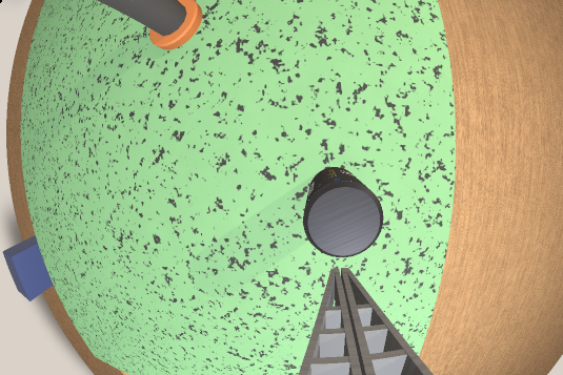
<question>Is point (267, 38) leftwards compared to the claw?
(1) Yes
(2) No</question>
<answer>1</answer>
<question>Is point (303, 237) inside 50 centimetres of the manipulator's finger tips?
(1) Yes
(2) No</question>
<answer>1</answer>
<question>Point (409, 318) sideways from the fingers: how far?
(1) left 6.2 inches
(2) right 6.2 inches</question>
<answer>2</answer>
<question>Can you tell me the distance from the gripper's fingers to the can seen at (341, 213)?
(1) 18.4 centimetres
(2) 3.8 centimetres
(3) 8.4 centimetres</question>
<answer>3</answer>
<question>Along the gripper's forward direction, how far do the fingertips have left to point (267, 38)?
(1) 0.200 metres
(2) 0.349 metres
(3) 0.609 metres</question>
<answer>1</answer>
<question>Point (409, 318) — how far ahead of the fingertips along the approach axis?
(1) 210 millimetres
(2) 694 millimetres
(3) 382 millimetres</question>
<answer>1</answer>
